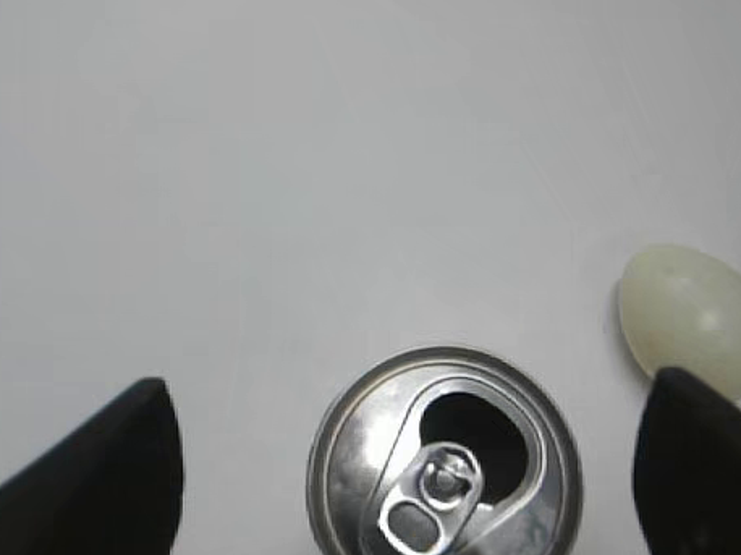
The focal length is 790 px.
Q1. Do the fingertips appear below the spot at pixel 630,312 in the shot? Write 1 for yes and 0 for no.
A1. 1

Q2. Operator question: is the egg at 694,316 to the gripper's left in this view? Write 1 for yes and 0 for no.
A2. 0

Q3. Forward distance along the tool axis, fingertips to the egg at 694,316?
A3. about 10.3 cm

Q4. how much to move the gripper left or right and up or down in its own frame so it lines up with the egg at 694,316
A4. right 8.4 cm, down 3.3 cm

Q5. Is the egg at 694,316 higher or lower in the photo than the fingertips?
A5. higher

